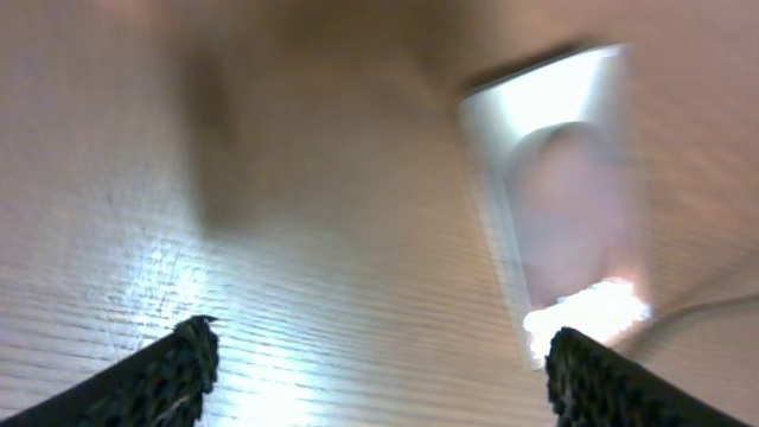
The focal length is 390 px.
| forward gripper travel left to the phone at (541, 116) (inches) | 4.3 |
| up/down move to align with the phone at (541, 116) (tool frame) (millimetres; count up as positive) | 34 |
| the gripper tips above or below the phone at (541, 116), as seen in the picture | below |
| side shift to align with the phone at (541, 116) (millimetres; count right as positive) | 74 |
